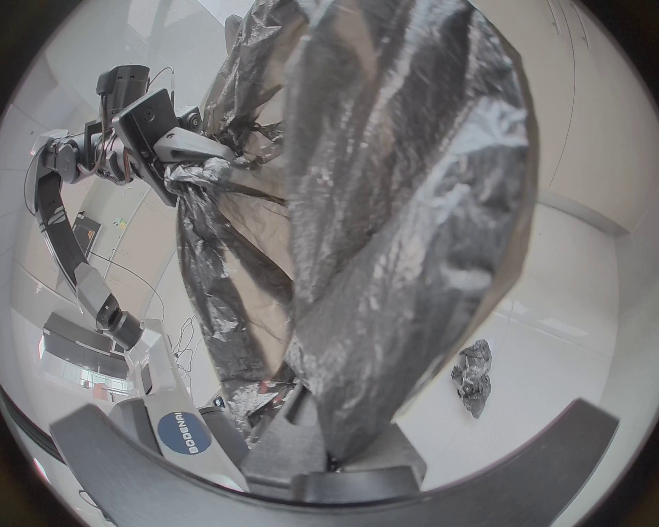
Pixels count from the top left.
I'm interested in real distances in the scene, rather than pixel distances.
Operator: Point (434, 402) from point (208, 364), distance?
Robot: 108.4 centimeters
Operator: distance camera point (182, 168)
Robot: 9.1 centimeters
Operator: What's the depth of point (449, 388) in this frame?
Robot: 34.0 centimeters
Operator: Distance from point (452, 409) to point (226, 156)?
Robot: 61.9 centimeters
